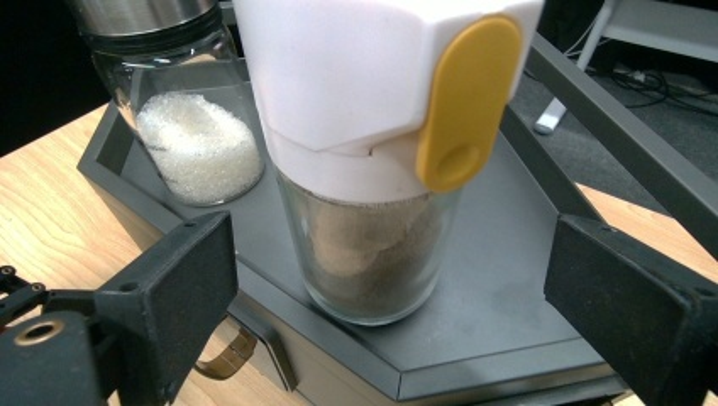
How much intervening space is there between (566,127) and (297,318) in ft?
5.06

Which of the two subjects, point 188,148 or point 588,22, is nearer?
point 188,148

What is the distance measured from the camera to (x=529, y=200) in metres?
0.20

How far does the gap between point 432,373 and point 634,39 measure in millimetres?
1798

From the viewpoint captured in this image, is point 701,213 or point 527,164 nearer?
point 701,213

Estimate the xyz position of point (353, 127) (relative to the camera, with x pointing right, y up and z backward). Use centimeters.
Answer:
(-0.1, 1.4, -7.0)

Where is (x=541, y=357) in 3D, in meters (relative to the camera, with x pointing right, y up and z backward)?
(0.060, -0.051, -0.121)

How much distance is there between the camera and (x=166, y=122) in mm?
161

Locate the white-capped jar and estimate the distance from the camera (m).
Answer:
[373, 159], 0.078 m

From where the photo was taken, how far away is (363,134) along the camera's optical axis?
0.07 metres

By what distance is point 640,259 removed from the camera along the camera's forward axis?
0.07m

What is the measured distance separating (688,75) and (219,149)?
2182 millimetres

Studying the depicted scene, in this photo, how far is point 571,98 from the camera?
0.577 ft

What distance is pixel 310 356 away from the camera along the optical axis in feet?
0.46

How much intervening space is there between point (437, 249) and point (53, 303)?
28.0 centimetres

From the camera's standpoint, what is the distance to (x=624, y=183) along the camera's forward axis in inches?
47.68

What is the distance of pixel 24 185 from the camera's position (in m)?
0.38
